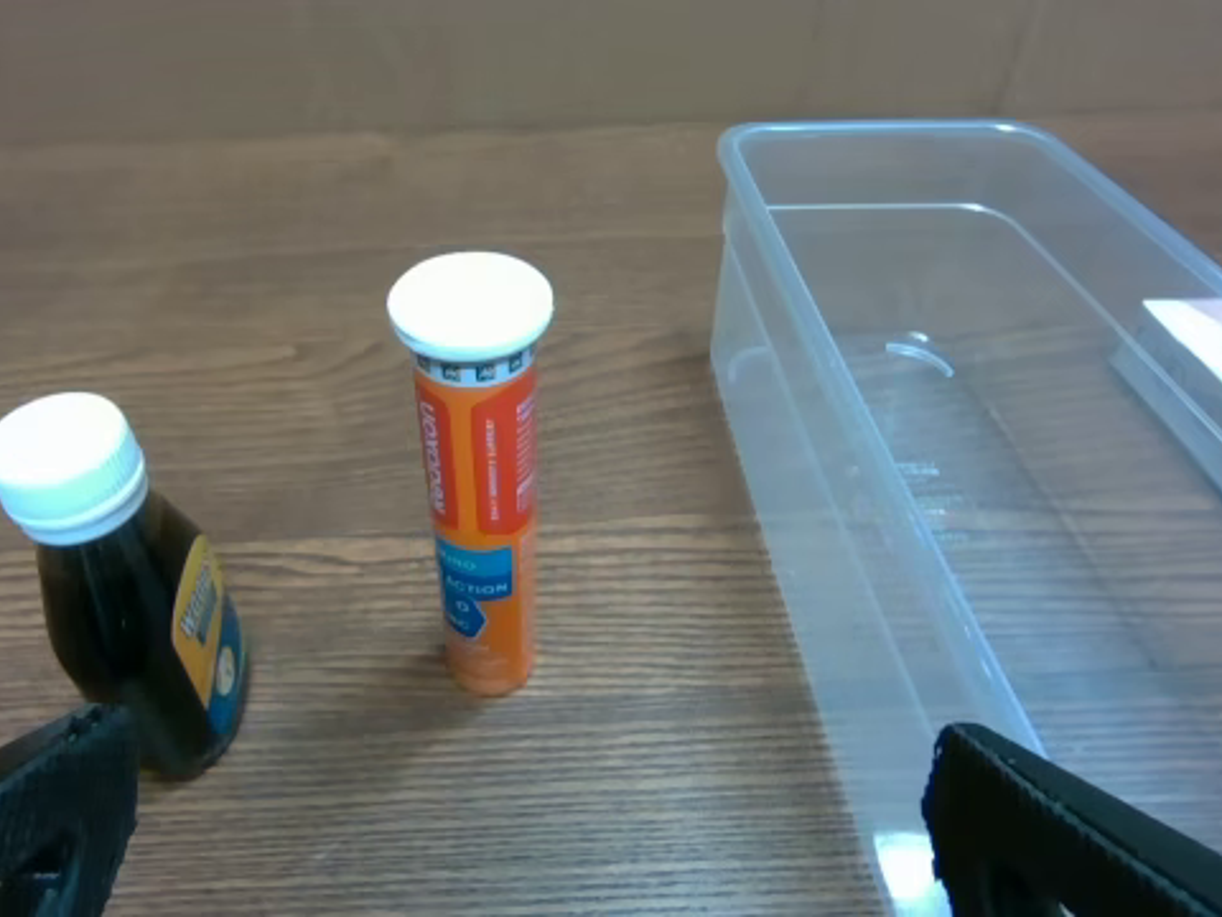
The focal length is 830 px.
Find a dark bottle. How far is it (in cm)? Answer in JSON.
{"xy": [146, 627], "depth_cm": 19.5}
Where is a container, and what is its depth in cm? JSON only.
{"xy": [1039, 594], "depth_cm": 28.2}
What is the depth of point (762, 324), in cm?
27.8
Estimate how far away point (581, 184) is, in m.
0.508
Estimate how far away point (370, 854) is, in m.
0.221
